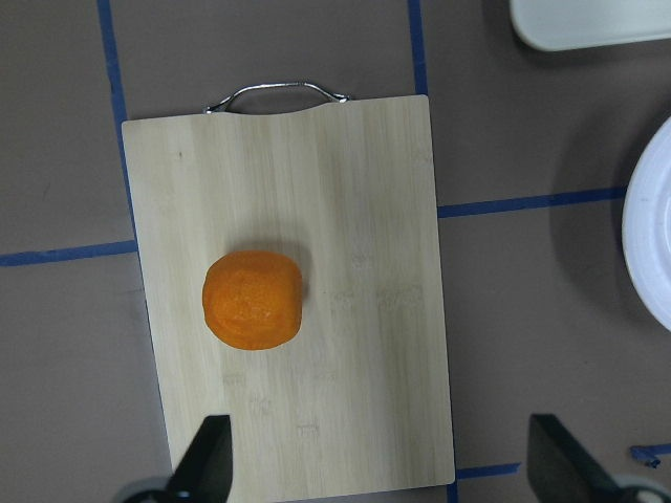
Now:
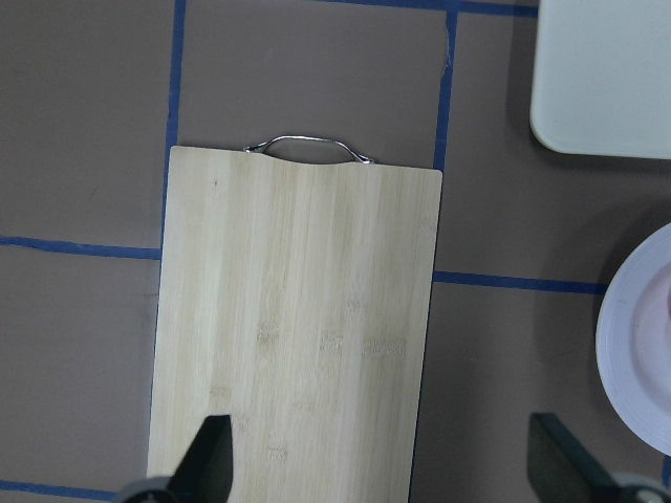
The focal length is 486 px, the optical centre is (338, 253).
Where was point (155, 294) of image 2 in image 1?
[141, 290]
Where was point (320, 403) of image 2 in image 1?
[342, 370]
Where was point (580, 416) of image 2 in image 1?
[614, 329]
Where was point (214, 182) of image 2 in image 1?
[179, 154]
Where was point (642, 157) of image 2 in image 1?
[639, 40]
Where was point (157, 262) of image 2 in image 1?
[135, 254]
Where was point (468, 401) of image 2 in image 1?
[496, 337]
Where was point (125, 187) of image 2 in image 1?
[80, 178]
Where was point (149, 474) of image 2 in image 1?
hidden
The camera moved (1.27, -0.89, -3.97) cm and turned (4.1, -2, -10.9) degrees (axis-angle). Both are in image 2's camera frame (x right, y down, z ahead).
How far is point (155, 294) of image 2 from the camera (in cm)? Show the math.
Match in image 1: (141, 290)
Lens distortion: small
Corrected for the turn = (141, 290) rotated by (-4.1, 2, 10.9) degrees = (153, 288)
Shift in y = 288 - 294 = -6 px, too small to triangulate
Depth ≈ 45.5 cm
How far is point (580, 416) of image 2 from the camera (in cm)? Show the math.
Match in image 1: (614, 329)
Lens distortion: small
Corrected for the turn = (614, 329) rotated by (-4.1, 2, 10.9) degrees = (618, 422)
Shift in x = 618 - 580 = 38 px
Pixels from centre = 618 - 338 = 280 px
Depth = (focal length * move right - pixels from centre * move ahead) / shift = (486 * 1.27 - 280 * (-3.97)) / 38 = (617.22 - (-1111.6)) / 38 = 1728.82 / 38 = 45.5 cm
